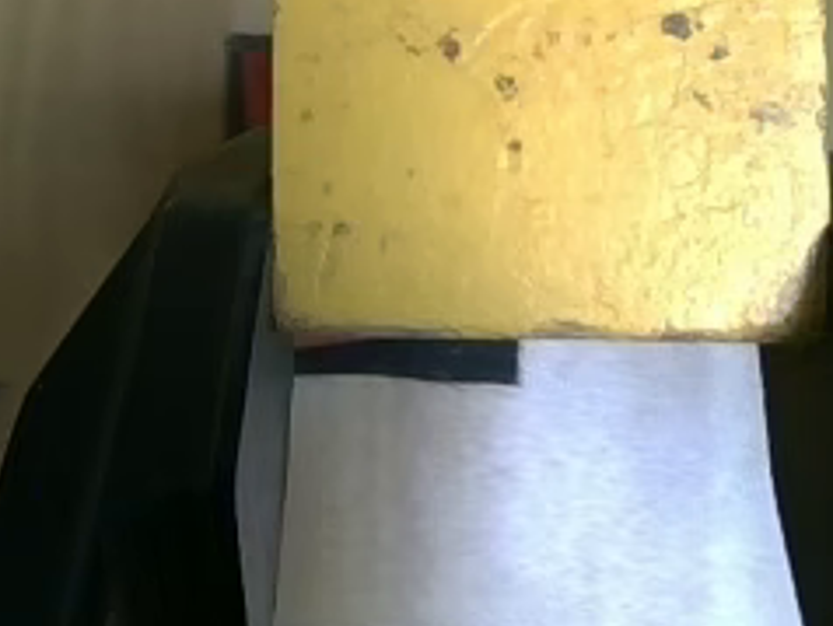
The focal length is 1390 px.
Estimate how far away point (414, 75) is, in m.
0.104
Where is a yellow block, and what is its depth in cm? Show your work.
Pixel: (551, 78)
Opposite edges: (274, 75), (827, 75)
Size in pixels = 827 - 274 = 553 px
Physical size ≈ 4.2 cm
Depth = focal length · physical size / size in pixels = 1390 · 4.2 / 553 = 10.6 cm
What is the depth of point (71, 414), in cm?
8.5
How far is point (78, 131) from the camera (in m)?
0.223
